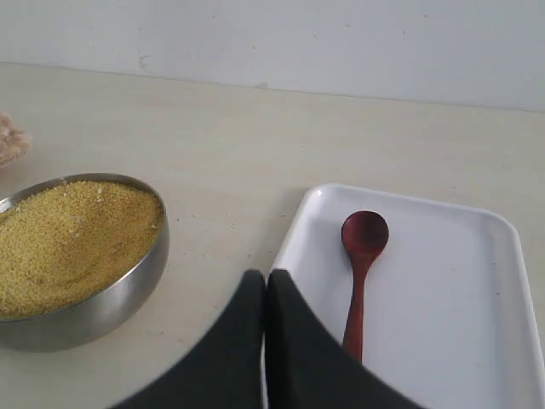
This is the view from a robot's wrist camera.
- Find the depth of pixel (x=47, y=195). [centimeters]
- 35.2 centimeters.
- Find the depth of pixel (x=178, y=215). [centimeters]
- 42.3 centimeters.
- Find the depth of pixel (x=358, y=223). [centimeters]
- 38.6 centimeters.
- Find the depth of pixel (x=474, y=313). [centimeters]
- 32.2 centimeters.
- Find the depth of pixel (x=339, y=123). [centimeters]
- 57.8 centimeters.
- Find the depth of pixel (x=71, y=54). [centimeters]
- 74.9 centimeters.
